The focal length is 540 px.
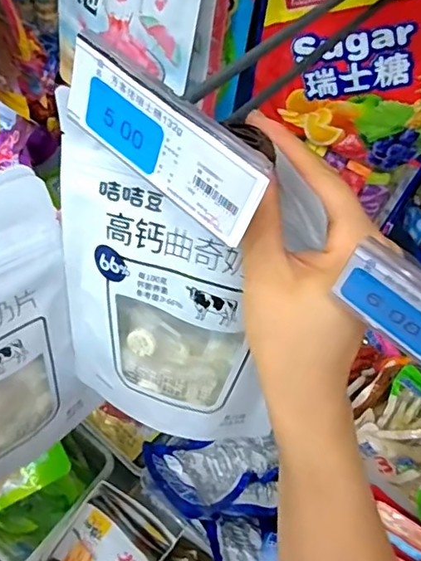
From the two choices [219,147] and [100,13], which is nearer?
[219,147]

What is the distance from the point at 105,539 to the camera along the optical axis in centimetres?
57.4

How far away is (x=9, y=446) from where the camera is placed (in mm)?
393

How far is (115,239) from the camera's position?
310 mm

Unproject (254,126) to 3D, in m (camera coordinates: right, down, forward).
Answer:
(0.020, -0.071, 0.252)

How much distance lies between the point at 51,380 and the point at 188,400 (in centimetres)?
10.6

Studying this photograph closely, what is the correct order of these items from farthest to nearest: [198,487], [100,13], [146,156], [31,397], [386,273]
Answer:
[198,487] → [100,13] → [31,397] → [146,156] → [386,273]

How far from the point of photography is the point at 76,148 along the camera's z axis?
29.0 cm

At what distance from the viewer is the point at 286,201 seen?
26.2 centimetres

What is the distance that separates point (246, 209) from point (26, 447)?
0.965 ft

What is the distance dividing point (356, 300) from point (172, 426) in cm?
21.4

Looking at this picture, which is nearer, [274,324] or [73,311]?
[274,324]

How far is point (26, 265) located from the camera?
322mm

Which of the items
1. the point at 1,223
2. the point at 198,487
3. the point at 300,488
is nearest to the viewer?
the point at 300,488

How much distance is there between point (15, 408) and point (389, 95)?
363 millimetres

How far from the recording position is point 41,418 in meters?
0.41

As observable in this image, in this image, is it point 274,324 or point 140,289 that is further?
point 140,289

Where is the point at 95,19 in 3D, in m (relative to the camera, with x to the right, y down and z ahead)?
(-0.093, -0.212, 0.441)

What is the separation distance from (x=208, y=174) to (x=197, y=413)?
20.5cm

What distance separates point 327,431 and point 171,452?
0.30 meters

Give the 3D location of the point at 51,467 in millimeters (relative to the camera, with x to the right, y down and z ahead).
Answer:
(-165, 195, 544)

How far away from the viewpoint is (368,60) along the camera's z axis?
0.41m

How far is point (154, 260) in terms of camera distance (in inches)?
12.22
